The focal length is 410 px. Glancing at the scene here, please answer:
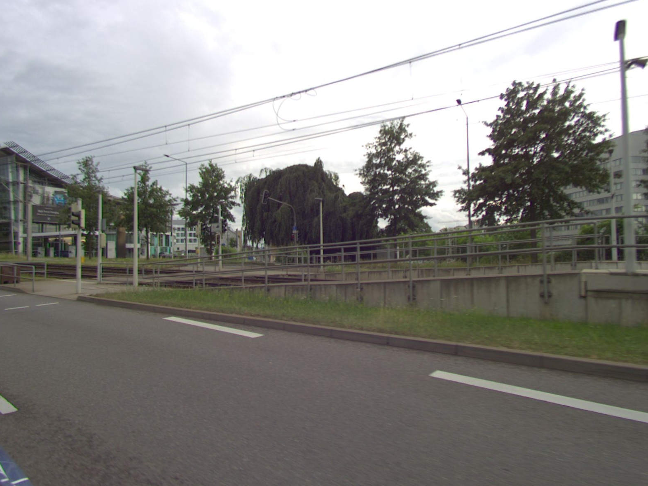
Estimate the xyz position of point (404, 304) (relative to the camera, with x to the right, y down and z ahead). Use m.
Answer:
(1.62, 1.20, 8.36)

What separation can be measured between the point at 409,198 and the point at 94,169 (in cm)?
4260

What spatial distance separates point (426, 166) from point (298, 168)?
14.7 m

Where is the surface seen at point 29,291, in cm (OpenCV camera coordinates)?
(-1115, 178, 1527)

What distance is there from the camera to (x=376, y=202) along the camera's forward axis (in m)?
32.5

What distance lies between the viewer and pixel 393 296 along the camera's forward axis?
8.58 meters

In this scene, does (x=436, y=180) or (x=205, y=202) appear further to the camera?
(x=205, y=202)

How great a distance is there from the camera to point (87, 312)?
380 inches

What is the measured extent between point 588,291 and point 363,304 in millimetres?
3968

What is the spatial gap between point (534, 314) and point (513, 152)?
2372 centimetres

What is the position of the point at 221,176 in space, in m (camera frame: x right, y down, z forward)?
(-11.22, -7.07, 44.71)

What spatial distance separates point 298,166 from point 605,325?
3753 cm

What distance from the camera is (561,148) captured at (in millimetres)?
25804

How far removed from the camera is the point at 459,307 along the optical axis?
787 centimetres

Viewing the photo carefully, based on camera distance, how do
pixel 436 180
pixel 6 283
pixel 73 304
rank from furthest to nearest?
pixel 436 180
pixel 6 283
pixel 73 304

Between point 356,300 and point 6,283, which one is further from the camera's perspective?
point 6,283

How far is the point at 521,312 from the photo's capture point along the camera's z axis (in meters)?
7.32

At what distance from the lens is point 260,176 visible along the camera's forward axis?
42.1 meters

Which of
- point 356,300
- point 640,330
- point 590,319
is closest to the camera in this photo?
point 640,330

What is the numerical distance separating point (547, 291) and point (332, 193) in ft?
113

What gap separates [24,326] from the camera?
801 cm

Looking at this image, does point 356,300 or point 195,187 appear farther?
point 195,187

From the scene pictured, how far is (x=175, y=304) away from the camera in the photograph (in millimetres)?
9682
